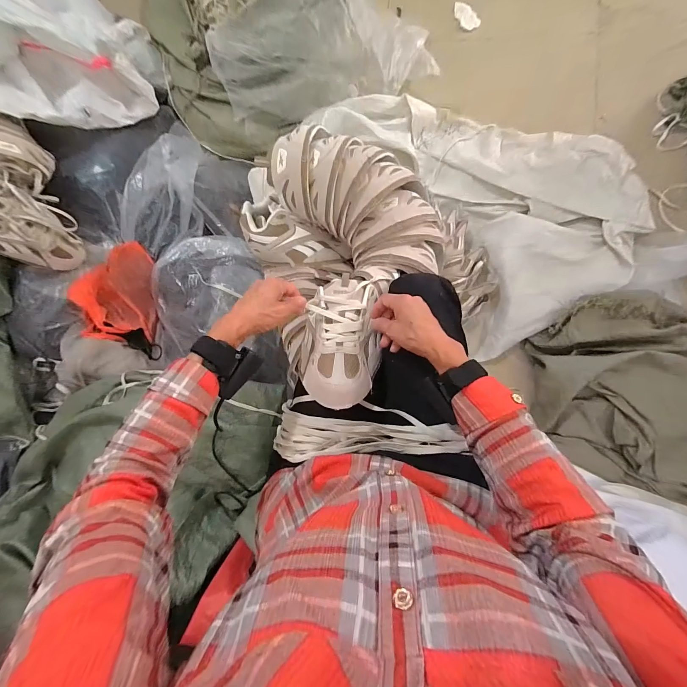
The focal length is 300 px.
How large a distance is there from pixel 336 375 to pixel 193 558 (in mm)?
535

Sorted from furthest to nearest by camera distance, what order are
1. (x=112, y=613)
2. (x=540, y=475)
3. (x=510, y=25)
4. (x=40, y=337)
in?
(x=510, y=25) > (x=40, y=337) > (x=540, y=475) > (x=112, y=613)

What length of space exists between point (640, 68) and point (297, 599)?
1302 millimetres

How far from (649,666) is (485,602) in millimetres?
92

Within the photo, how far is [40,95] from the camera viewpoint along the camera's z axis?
2.626 ft

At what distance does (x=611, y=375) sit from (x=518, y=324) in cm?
25.8

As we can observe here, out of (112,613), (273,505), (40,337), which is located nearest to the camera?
(112,613)

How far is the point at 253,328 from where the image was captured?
37.0 centimetres

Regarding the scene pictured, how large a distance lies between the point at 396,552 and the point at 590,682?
0.348ft

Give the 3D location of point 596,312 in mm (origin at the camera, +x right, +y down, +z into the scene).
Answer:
(554, -67, 665)

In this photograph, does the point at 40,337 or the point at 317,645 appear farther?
the point at 40,337

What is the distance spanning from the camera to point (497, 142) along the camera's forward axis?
32.11 inches

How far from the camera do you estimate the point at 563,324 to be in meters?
0.692

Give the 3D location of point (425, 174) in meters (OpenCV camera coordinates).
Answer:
(0.223, -0.456, 0.820)

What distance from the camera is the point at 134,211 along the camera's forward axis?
0.830 meters

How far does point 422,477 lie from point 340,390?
0.484 ft

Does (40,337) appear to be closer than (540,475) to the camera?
No

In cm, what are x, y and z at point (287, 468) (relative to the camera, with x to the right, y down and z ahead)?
(-8.1, 18.2, 44.1)

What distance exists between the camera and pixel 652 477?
0.680m

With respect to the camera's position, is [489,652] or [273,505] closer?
[489,652]

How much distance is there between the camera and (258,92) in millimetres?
827

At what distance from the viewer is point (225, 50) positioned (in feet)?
2.599

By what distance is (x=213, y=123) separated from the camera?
0.873m
